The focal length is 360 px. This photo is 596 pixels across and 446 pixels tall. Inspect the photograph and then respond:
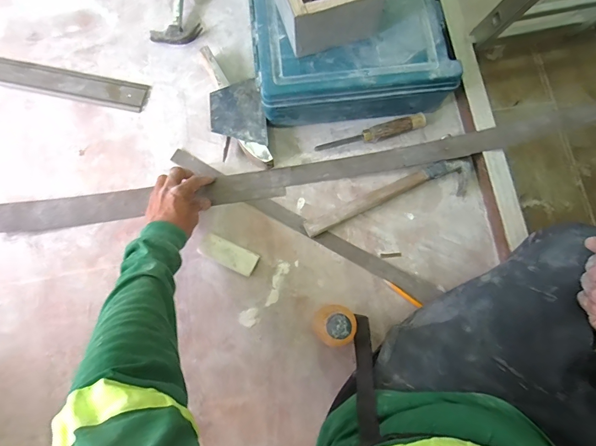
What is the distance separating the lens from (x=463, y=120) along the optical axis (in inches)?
26.82

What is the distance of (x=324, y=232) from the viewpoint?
0.649m

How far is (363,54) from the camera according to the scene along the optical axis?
59.7 centimetres

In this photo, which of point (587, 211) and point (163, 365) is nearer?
point (163, 365)

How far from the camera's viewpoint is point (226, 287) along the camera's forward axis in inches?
24.83

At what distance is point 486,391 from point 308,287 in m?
0.292

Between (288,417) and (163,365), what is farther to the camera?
(288,417)

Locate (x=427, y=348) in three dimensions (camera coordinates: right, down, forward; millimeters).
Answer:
(167, 162, 476)

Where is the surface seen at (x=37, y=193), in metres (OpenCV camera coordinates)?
(-0.482, -0.055, 0.674)

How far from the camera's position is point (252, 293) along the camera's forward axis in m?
0.630

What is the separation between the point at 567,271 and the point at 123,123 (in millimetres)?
772

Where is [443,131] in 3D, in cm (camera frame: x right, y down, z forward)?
(27.7, -17.5, 69.1)

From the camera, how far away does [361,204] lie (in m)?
0.636

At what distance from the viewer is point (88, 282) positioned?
0.648 meters

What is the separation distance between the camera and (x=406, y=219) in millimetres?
649

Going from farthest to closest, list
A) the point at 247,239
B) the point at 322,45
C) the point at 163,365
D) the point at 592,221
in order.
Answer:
the point at 592,221 → the point at 247,239 → the point at 322,45 → the point at 163,365

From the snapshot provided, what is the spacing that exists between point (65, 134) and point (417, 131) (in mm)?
679

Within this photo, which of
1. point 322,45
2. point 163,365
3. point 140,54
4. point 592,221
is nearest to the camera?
point 163,365

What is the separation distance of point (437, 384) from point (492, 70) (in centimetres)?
101.3

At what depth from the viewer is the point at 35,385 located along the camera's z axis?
0.603 metres

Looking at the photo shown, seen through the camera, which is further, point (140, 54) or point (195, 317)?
point (140, 54)

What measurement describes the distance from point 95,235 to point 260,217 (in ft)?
0.987

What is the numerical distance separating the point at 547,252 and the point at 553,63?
90.3 centimetres
